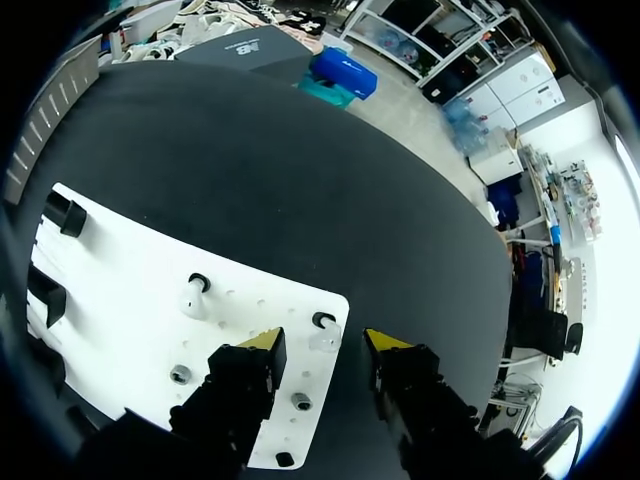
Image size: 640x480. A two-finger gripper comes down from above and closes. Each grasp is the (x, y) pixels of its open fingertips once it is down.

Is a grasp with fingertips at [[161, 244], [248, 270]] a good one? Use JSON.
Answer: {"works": false, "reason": "misses"}

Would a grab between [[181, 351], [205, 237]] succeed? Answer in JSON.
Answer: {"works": true}

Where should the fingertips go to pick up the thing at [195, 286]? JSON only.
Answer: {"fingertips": [[166, 286], [223, 304]]}

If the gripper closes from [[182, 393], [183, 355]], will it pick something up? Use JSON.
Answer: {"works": false, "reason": "slips"}

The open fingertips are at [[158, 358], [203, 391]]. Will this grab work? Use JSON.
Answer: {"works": true}

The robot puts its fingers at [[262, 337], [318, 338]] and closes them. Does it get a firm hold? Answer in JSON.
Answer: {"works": false, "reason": "finger_hits_object"}

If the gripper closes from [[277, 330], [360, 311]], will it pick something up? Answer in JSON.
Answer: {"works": true}

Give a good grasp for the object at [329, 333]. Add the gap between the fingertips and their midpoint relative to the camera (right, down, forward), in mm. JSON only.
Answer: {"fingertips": [[299, 331], [349, 333]], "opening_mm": 36, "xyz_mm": [1, 54, 132]}

